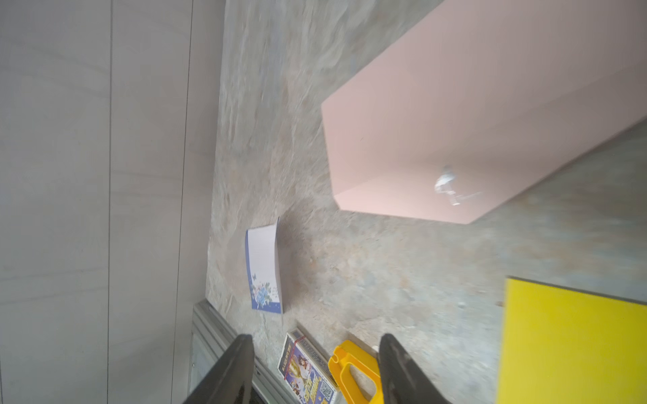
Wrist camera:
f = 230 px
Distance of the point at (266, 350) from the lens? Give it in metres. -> approx. 0.360 metres
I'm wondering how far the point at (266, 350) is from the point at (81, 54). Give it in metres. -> approx. 0.552 metres
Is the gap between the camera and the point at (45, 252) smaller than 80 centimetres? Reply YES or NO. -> YES
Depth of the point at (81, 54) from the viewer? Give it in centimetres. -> approx. 38.0 centimetres
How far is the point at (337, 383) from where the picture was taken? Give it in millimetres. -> approx. 240 millimetres
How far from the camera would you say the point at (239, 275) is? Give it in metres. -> approx. 0.421 metres
